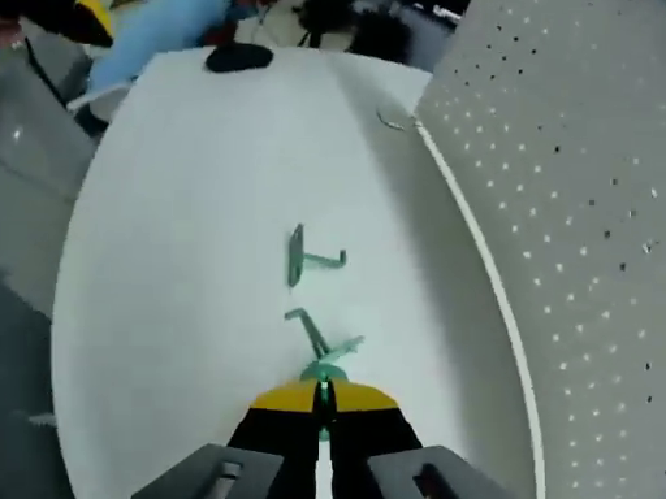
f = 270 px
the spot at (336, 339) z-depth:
18 cm.
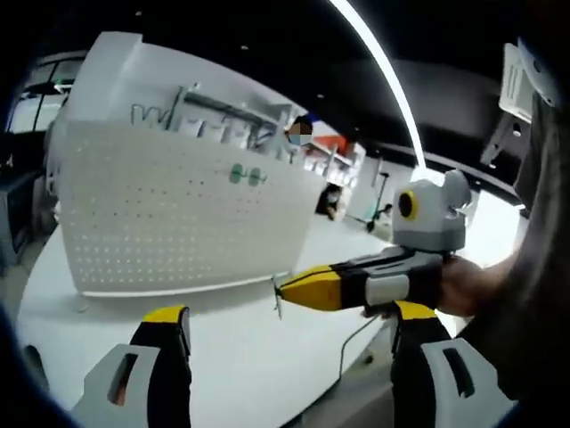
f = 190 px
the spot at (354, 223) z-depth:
232 cm.
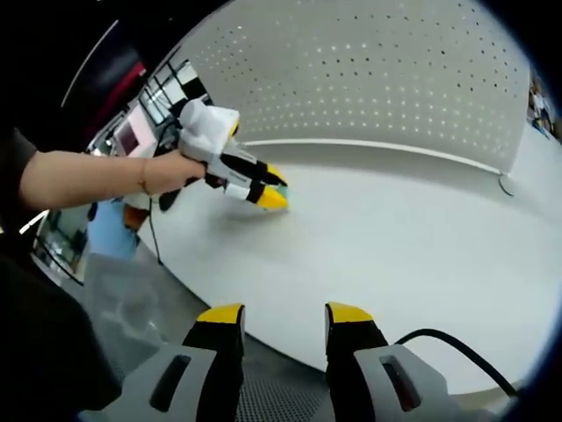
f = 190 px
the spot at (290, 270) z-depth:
24 cm.
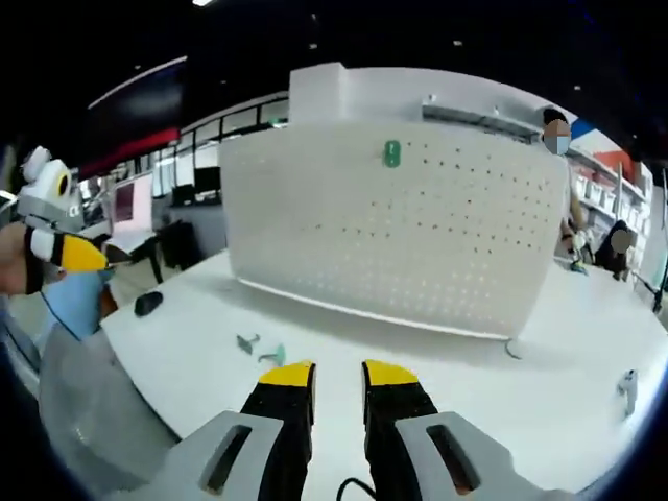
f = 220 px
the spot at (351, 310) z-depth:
45 cm.
